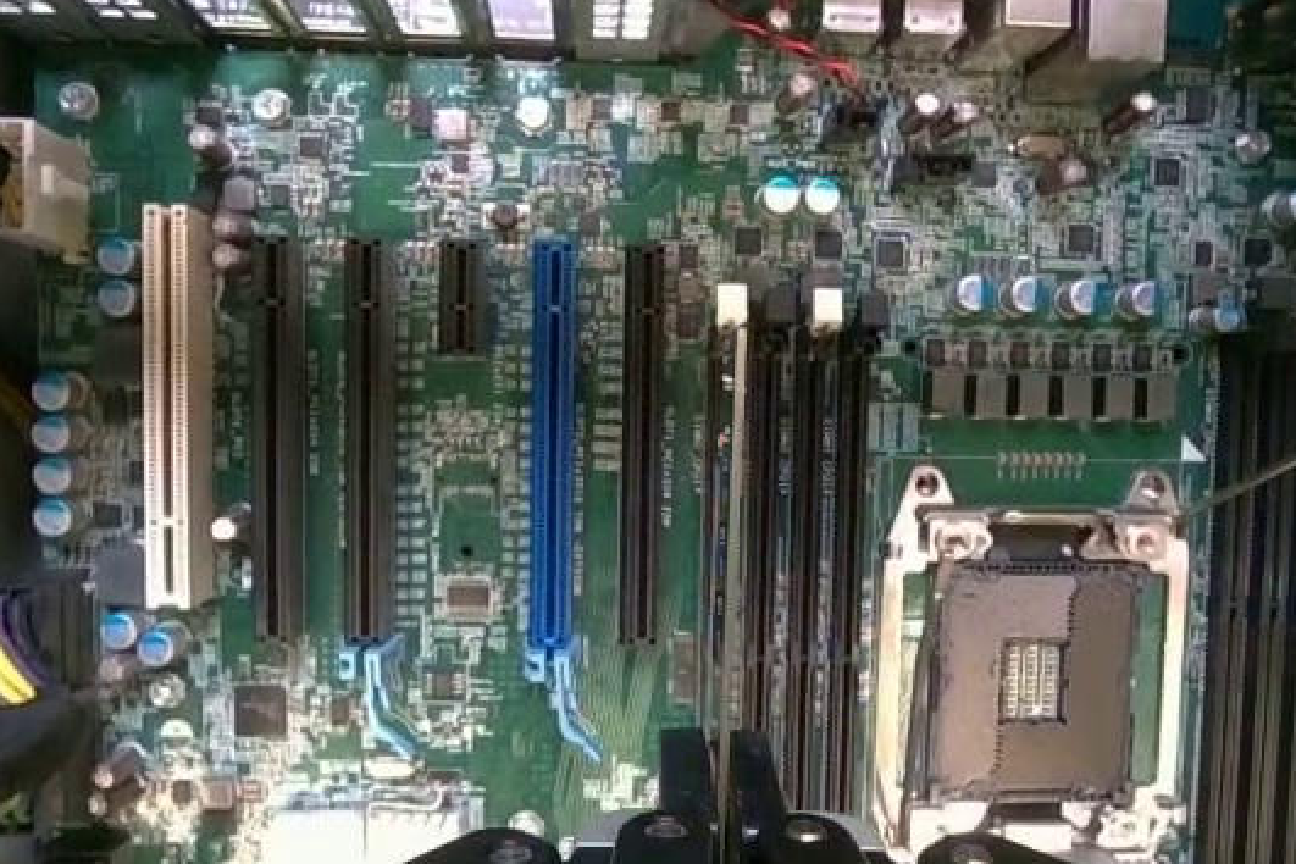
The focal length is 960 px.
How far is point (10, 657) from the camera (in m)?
0.182
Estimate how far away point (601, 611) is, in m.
0.225
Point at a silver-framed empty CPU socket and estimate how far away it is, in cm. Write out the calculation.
Location: (1048, 667)
Endpoints: (875, 657), (1185, 664)
Size in pixels = √((1185 − 875)² + (664 − 657)²) = 310 px
Actual size ≈ 7.8 cm
Depth = focal length × actual size ÷ size in pixels = 960 × 7.8 ÷ 310 = 24.2 cm
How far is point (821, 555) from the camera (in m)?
0.224
